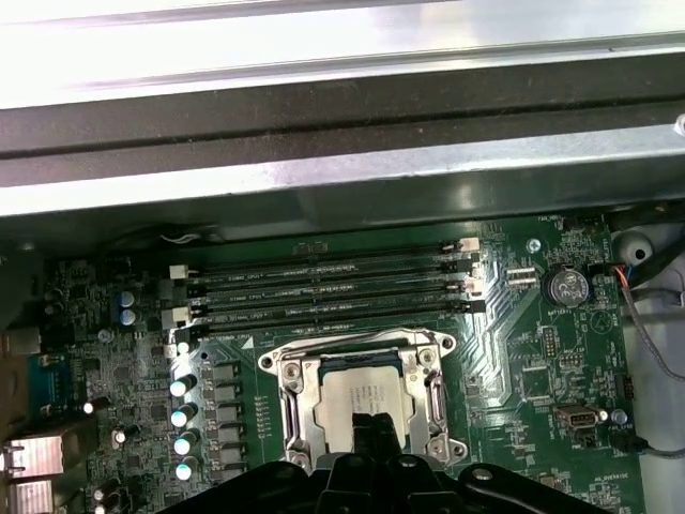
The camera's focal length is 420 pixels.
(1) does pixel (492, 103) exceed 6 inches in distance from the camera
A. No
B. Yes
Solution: A
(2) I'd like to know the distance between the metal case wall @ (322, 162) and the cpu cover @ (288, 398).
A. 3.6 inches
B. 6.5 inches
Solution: B
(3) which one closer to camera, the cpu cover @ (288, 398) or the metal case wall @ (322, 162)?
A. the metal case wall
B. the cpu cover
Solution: A
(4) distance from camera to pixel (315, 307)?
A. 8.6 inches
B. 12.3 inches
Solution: A
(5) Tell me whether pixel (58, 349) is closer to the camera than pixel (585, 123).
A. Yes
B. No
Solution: B
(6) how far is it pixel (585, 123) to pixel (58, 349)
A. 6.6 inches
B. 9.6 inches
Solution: B
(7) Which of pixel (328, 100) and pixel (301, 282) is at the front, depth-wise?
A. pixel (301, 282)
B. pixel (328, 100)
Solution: B
